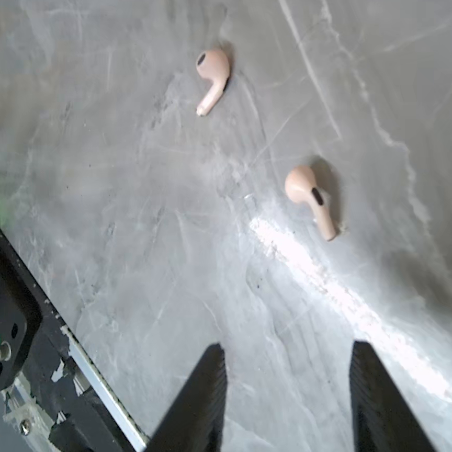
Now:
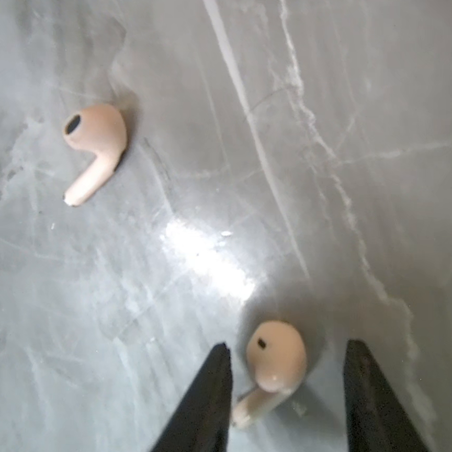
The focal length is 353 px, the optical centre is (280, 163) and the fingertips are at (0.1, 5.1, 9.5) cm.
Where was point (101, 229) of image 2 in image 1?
[216, 130]
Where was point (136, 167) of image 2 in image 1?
[235, 88]
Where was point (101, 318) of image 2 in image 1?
[218, 185]
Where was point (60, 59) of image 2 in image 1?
[191, 33]
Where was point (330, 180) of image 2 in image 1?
[351, 72]
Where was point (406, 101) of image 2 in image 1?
[396, 13]
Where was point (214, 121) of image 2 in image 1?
[279, 51]
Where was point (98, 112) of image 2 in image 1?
[214, 52]
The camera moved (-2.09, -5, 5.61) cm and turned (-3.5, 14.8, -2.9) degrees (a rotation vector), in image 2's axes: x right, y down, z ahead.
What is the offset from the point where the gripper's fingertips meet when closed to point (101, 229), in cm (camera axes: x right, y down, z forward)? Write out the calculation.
Match in image 1: (216, 130)
Lens distortion: small
With the camera's turn undone = (216, 130) rotated by (3.5, -14.8, 2.9) degrees = (116, 98)
Shift in y = 98 − 229 = -131 px
Pixels from centre = 98 − 163 = -65 px
Depth = (focal length × move down − pixels from centre × move ahead) ÷ shift = (353 × (-5) − (-65) × 5.61) ÷ (-131) = (-1765 − (-364.65)) ÷ (-131) = -1400.35 ÷ (-131) = 10.7 cm
Right of the camera = (x − centre x) × depth ÷ focal length = (101 − 280) × 10.7 ÷ 353 = -5.4 cm
Down from the camera = (y − centre y) × depth ÷ focal length = (229 − 163) × 10.7 ÷ 353 = 2.0 cm
From the fingertips = (right, down, depth) − fingertips = (-5.4, 2.0, 10.7) − (0.1, 5.1, 9.5) = (-5.5, -3.1, 1.2) cm
Is that point where the fingertips would close? no
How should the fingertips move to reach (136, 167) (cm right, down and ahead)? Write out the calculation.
Match in image 1: (235, 88)
Lens distortion: small
With the camera's turn undone = (235, 88) rotated by (3.5, -14.8, 2.9) degrees = (140, 54)
Shift in y = 54 − 167 = -113 px
Pixels from centre = 54 − 163 = -109 px
Depth = (focal length × move down − pixels from centre × move ahead) ÷ shift = (353 × (-5) − (-109) × 5.61) ÷ (-113) = (-1765 − (-611.49)) ÷ (-113) = -1153.51 ÷ (-113) = 10.2 cm
Right of the camera = (x − centre x) × depth ÷ focal length = (136 − 280) × 10.2 ÷ 353 = -4.2 cm
Down from the camera = (y − centre y) × depth ÷ focal length = (167 − 163) × 10.2 ÷ 353 = 0.1 cm
From the fingertips = (right, down, depth) − fingertips = (-4.2, 0.1, 10.2) − (0.1, 5.1, 9.5) = (-4.3, -5.0, 0.7) cm
Is that point where the fingertips would close? no
